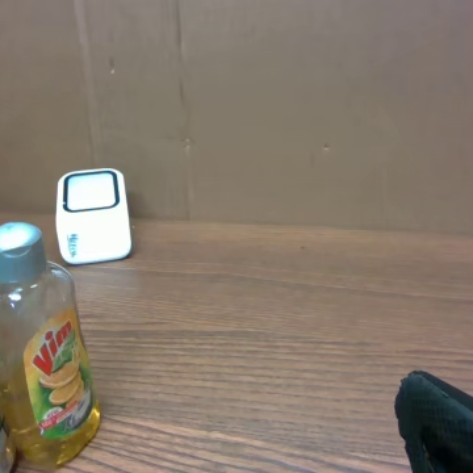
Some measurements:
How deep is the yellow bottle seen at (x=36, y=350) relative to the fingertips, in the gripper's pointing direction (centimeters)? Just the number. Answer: 12.5
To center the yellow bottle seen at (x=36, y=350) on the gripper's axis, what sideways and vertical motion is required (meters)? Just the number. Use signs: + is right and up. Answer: (-0.093, -0.093)
